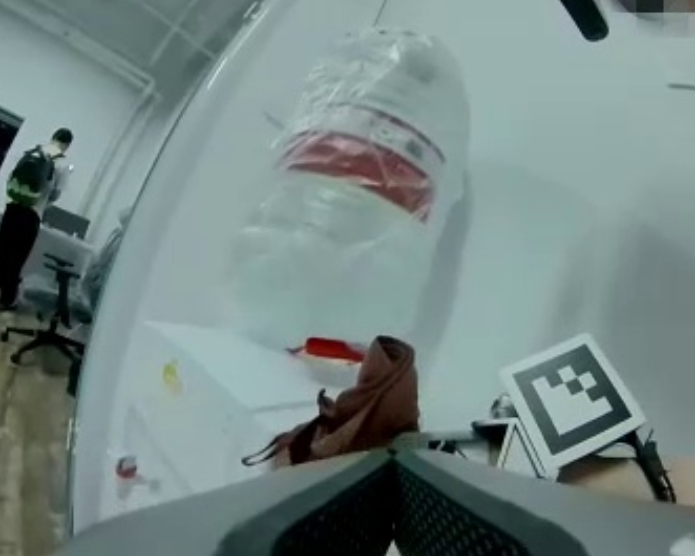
How far is it from the point at x=622, y=196 over to the point at x=274, y=512? I need it in inches. A rough figure will do.
19 in

How far is it from the point at x=502, y=305 over to the point at x=448, y=89? I need it in inches. A rough figure will do.
11 in

How far is it from the point at x=570, y=181 over to the point at x=108, y=194? I need it in inches. A rough figure will do.
126 in

For the point at x=274, y=512 and the point at x=622, y=196, which is farther from the camera?
the point at x=622, y=196

Which has the larger distance to the camera, the point at x=108, y=194 or the point at x=502, y=305?
the point at x=108, y=194

Looking at this photo, what's the depth of the point at x=570, y=181? I need it in inches. A rough figure will do.
15 in

The point at x=225, y=317 — depth? I need it in inches. A rough figure will do.
14 in

Less than 30 in from the camera: is that where the point at x=448, y=89 is? Reply YES or NO.
YES

